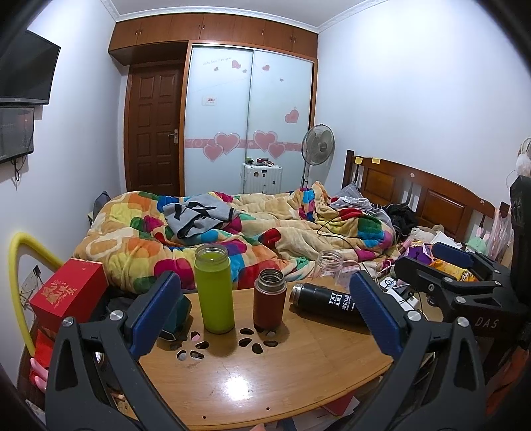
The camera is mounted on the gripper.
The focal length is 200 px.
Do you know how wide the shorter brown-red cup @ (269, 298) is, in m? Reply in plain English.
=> 0.06m wide.
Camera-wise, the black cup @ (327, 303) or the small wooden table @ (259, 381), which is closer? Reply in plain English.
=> The small wooden table is nearer the lens.
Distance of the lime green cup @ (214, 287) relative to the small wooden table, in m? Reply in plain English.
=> I'd say 0.19m.
